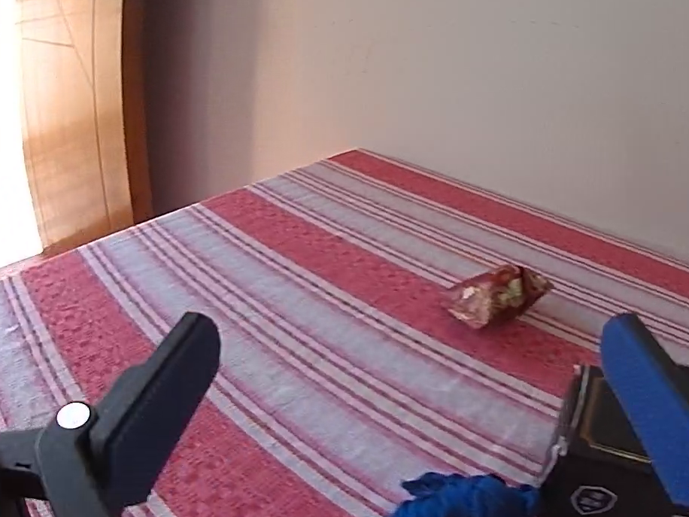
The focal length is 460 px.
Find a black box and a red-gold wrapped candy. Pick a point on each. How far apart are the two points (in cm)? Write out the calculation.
Black box: at (611, 484), depth ≈ 13.4 cm
Red-gold wrapped candy: at (498, 296), depth ≈ 26.5 cm
Offset across the image ≈ 5.2 cm
Depth offset = 26.5 - 13.4 = 13.1 cm
Straight-line distance = √(offset across the image² + depth offset²) = √(5.2² + 13.1²) = 14.1 cm
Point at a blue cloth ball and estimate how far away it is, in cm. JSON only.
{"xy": [460, 514], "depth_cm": 13.2}
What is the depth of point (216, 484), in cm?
14.9
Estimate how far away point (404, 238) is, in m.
0.368
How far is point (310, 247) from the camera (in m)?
0.334
